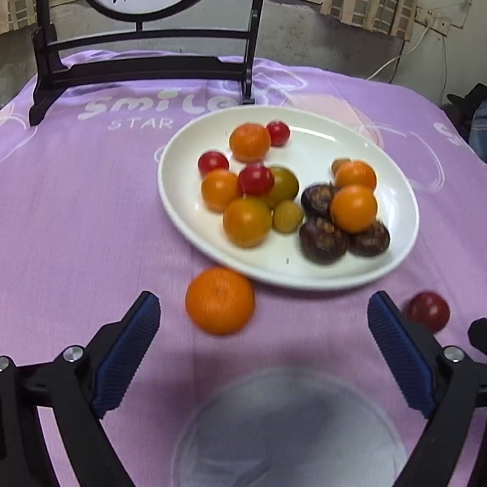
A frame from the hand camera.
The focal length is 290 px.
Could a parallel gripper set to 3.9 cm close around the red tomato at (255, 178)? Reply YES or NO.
YES

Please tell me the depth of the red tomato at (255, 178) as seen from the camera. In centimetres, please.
22.0 cm

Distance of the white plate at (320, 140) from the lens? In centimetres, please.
34.8 cm

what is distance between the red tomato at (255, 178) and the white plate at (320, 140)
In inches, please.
6.5 in

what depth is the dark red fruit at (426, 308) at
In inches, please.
7.4 in

